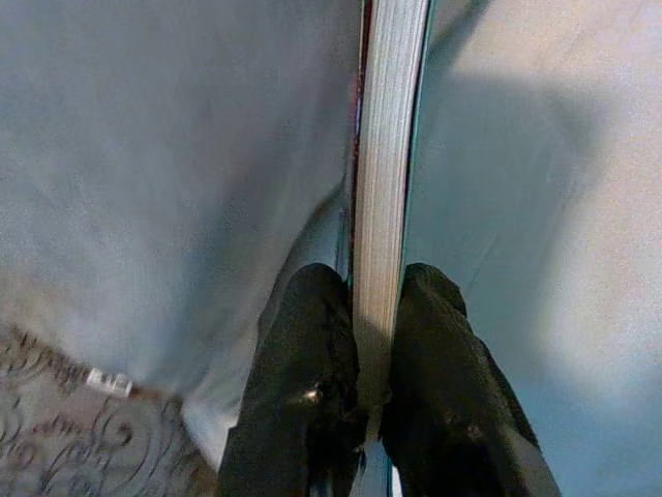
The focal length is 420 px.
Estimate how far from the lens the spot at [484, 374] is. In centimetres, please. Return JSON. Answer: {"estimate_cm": 6.3}
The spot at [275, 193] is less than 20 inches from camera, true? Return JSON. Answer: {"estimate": true}
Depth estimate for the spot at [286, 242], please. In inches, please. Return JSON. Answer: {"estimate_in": 9.8}
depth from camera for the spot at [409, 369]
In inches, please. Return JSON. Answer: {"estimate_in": 2.7}
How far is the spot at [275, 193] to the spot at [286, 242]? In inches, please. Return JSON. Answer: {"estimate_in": 1.6}
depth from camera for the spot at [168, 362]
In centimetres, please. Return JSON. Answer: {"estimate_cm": 24.2}
